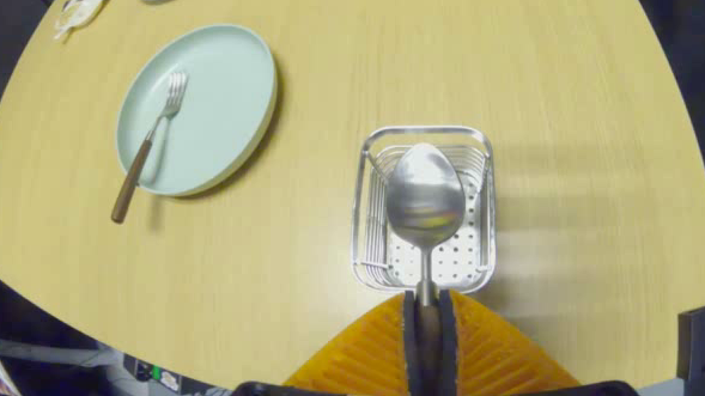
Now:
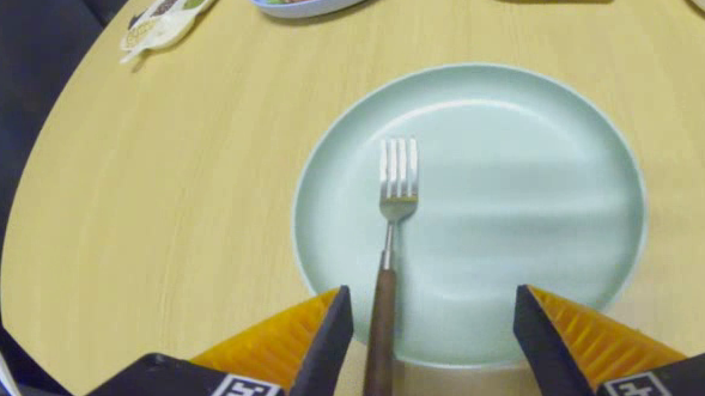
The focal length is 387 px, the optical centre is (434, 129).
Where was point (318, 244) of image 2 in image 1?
[131, 134]
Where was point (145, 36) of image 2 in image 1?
[71, 17]
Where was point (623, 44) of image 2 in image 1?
[335, 1]
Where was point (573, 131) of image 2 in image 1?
[260, 63]
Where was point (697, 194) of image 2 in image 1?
[334, 104]
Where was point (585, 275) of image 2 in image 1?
[238, 149]
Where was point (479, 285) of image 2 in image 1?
[191, 153]
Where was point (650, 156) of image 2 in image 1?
[310, 78]
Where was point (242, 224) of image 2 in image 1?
[107, 130]
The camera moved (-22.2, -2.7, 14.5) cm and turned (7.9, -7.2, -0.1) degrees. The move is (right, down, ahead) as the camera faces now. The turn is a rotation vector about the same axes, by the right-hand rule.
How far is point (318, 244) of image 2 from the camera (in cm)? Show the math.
Same point in image 1: (131, 134)
Lens distortion: too large to triangulate
Depth ≈ 21.9 cm
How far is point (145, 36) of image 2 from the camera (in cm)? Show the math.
Same point in image 1: (71, 17)
Lens distortion: too large to triangulate
Depth ≈ 41.5 cm
